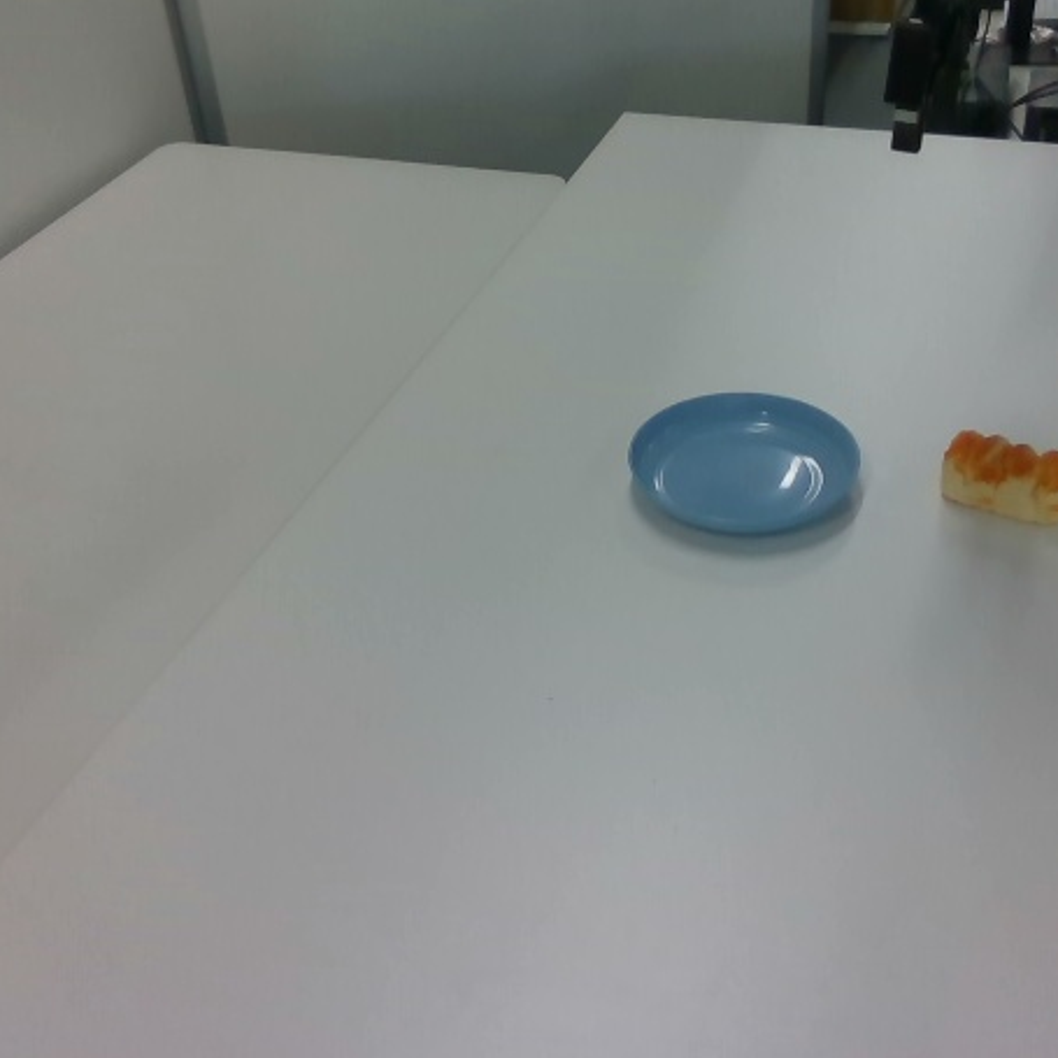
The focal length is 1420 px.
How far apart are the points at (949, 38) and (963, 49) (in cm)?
7.5
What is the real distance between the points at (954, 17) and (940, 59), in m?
0.031
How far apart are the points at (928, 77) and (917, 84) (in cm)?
2.7
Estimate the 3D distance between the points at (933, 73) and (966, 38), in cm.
7.2
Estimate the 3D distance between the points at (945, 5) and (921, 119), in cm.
8.1
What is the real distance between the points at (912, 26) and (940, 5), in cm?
3.3
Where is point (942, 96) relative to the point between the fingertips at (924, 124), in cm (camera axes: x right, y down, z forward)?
2.2, -2.9, 2.5
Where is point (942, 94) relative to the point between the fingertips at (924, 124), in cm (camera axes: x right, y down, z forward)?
2.1, -3.0, 2.4
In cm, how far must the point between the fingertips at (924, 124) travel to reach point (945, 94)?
4.4
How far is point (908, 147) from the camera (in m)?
1.060
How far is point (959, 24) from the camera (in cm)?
102.4
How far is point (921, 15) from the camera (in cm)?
101.5
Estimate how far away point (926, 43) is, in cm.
99.2
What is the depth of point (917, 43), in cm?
99.6
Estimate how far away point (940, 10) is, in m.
1.007
